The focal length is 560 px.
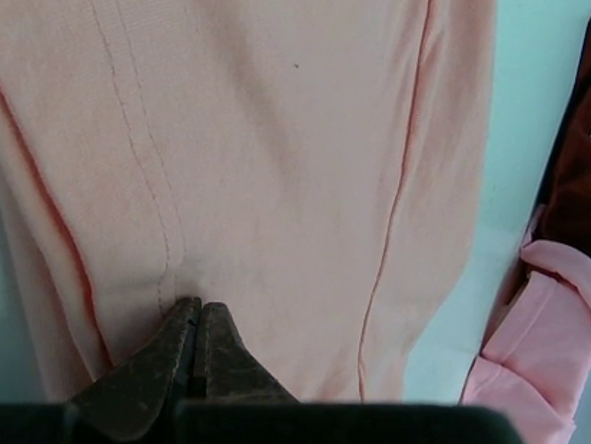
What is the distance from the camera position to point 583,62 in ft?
1.998

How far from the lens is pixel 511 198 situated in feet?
1.661

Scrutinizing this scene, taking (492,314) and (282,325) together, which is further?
(492,314)

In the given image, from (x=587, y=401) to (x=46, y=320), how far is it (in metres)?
0.848

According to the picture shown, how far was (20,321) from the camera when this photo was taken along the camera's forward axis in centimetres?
10.6

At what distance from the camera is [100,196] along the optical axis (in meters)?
0.106

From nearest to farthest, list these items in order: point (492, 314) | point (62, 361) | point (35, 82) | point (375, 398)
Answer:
point (35, 82)
point (62, 361)
point (375, 398)
point (492, 314)

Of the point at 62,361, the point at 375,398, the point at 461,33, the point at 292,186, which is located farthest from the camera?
the point at 375,398

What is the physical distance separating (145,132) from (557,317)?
1.746 feet

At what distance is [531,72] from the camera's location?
438 millimetres

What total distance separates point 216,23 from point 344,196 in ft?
0.267

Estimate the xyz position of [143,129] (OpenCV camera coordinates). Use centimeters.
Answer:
(-3.1, -1.9, 11.4)

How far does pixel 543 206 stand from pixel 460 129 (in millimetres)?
442

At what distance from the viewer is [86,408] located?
2.90 inches

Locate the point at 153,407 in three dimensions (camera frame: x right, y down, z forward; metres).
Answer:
(-0.020, 0.026, 0.076)

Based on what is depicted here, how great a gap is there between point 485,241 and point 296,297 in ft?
1.043

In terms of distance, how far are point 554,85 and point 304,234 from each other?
436 mm

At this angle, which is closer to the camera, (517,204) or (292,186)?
(292,186)

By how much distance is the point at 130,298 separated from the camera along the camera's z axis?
0.394 ft

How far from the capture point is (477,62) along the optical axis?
227mm

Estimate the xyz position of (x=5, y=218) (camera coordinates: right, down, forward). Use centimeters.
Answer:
(-5.3, -0.1, 9.6)

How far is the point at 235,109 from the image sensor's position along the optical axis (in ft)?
0.448

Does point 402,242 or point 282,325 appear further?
point 402,242
